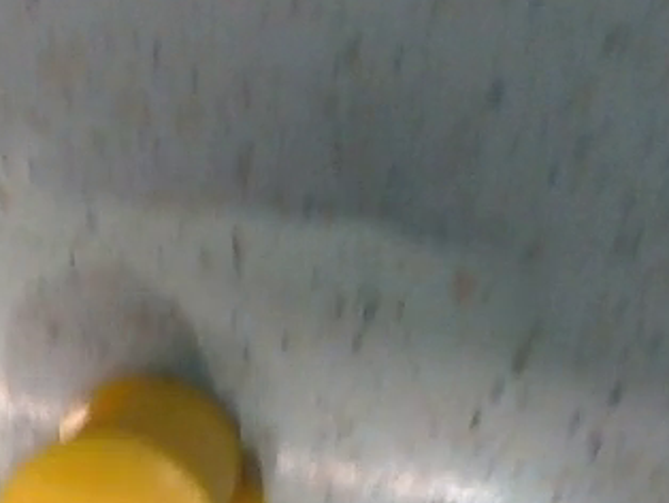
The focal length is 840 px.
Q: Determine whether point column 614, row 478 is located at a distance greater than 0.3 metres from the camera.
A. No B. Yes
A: A. No
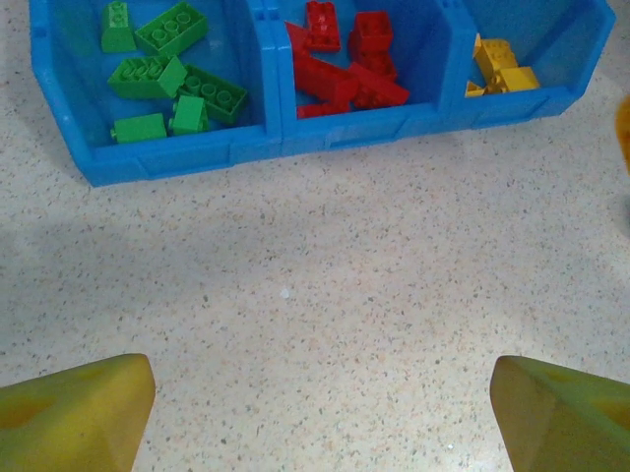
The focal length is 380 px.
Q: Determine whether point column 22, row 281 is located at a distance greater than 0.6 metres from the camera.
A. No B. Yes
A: A. No
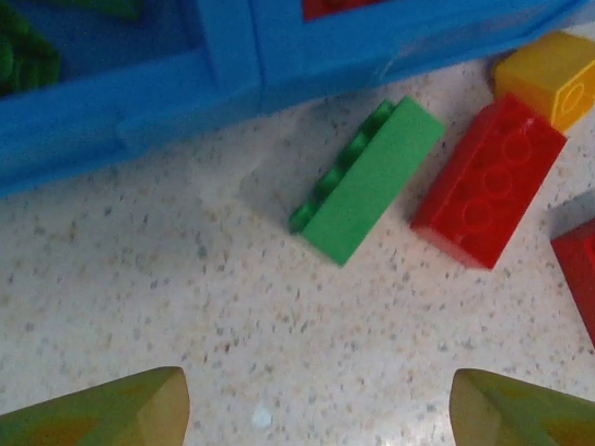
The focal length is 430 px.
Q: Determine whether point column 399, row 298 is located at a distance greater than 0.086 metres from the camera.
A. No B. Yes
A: B. Yes
